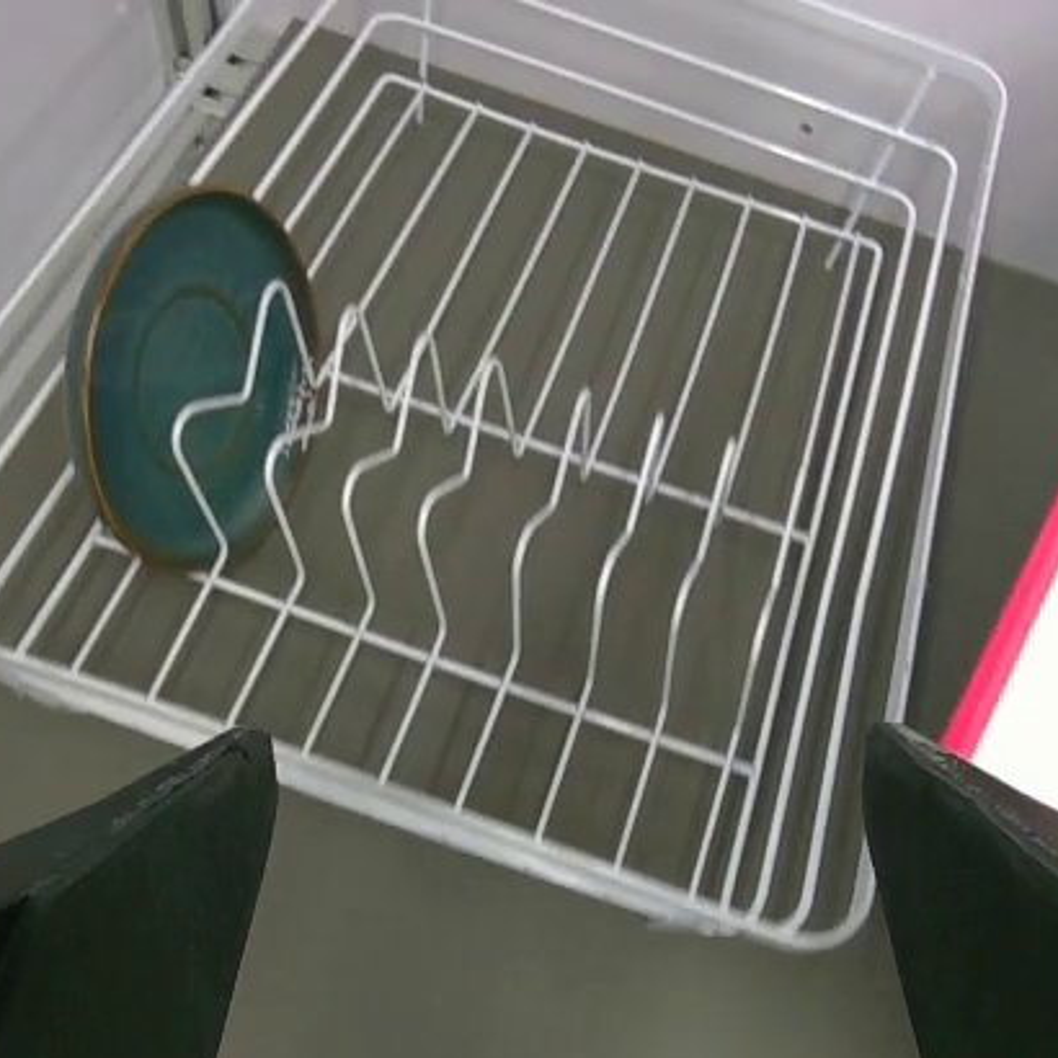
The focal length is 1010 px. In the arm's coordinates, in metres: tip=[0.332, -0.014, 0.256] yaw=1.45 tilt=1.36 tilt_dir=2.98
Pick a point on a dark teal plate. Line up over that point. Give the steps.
Dark teal plate: pixel (169, 298)
Going straight down, the gripper lands at: (452, 986)
Error right in the image ≈ -0.116 m
Error up in the image ≈ 0.208 m
Image right, in the arm's axes = (cos(yaw), sin(yaw)) = (cos(1.45), sin(1.45)) = (0.121, 0.993)
Image up, in the arm's axes = (-sin(yaw), cos(yaw)) = (-0.993, 0.121)
Move = error right · image right + error up · image up = -0.116 · (0.121, 0.993) + 0.208 · (-0.993, 0.121) = (-0.221, -0.090) m
Target = tip + move = (0.332, -0.014) + (-0.221, -0.090) = (0.111, -0.104) m
Distance to move = √((-0.221)² + (-0.090)²) = 0.239 m
Lined up already (within 0.02 m)? 0.239 ≥ 0.02, so no
